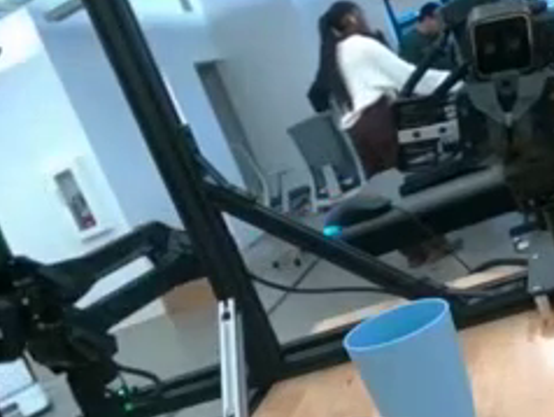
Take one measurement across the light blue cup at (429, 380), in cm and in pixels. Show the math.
Real span ≈ 6.7 cm
Opposite edges: (372, 397), (464, 370)
Span in the image = √((464 - 372)² + (397 - 370)²) = 96 px
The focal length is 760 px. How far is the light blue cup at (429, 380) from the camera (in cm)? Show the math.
Distance from the camera = focal length × real span / span in the image = 760 × 6.7 / 96 = 53.0 cm
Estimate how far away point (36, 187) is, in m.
5.167
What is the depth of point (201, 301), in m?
0.940
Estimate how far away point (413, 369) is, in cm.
51.0
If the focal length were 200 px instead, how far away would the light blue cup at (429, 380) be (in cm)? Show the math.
Distance from the camera = focal length × real span / span in the image = 200 × 6.7 / 96 = 14.0 cm
